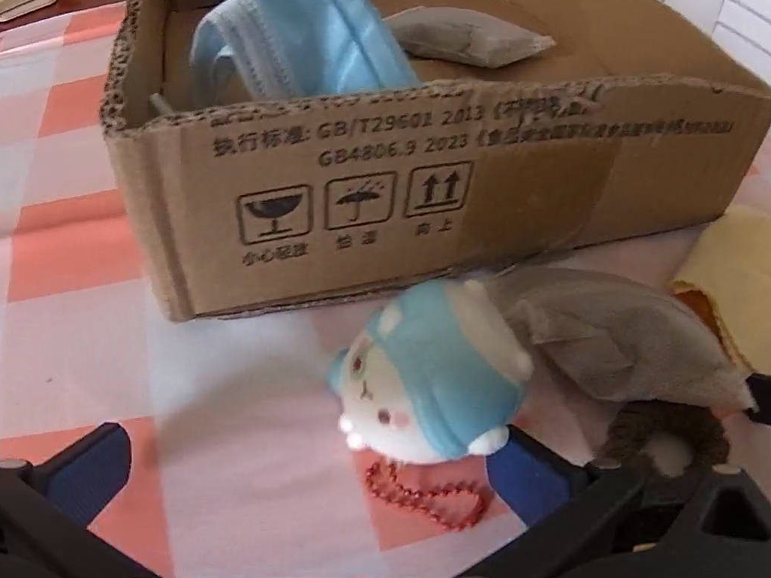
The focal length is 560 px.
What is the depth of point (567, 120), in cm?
14.7
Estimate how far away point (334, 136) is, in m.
0.135
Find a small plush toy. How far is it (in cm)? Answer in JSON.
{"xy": [429, 379], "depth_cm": 13.0}
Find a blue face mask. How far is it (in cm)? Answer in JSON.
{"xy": [308, 26], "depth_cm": 15.8}
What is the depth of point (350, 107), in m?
0.129
